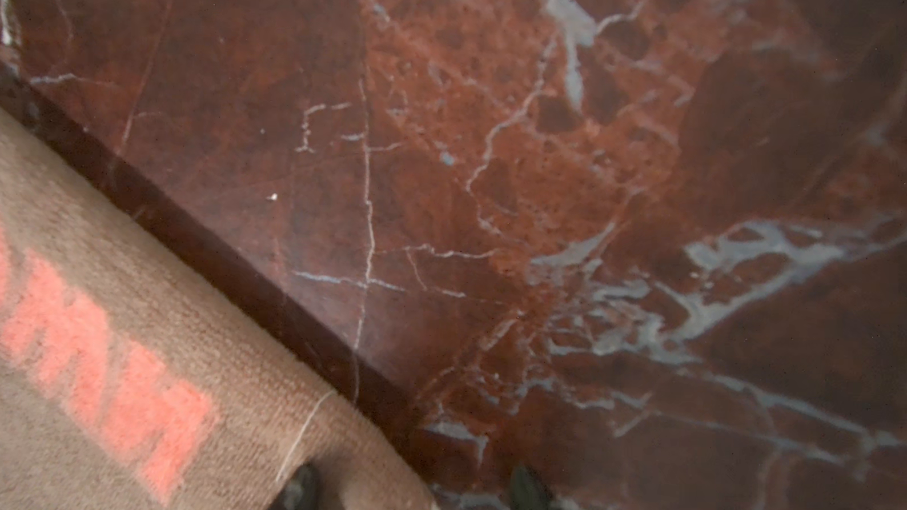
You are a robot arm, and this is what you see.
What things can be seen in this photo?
A reddish-brown marble-like surface with pale veins, a tan fabric item with pinkish-orange markings, and two dark gripper tips.
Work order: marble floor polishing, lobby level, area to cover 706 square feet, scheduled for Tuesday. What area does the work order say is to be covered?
706 square feet
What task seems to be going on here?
The gripper seems to be reaching for the edge of the tan fabric, perhaps to grasp or move it.
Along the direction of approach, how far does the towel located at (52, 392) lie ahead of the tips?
2.1 centimetres
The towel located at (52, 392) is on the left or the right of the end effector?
left
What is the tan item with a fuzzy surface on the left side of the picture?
A towel or mat
